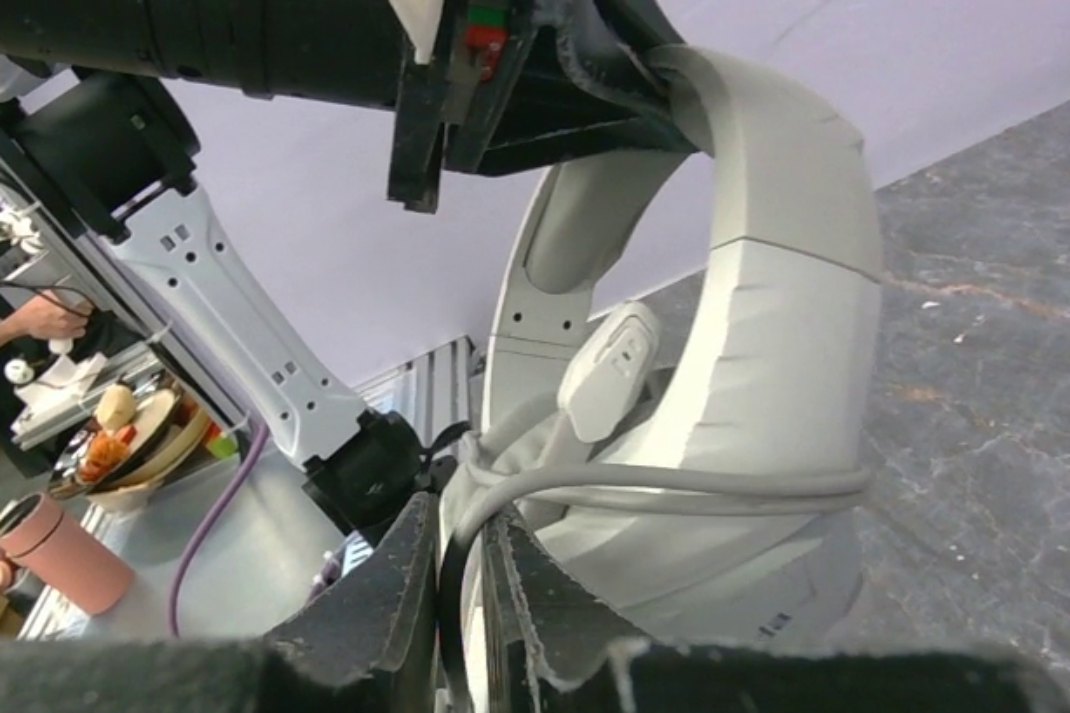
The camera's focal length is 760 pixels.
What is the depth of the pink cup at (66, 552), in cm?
74.8
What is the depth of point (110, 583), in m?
0.81
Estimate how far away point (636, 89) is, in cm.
20.2
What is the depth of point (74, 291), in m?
0.79
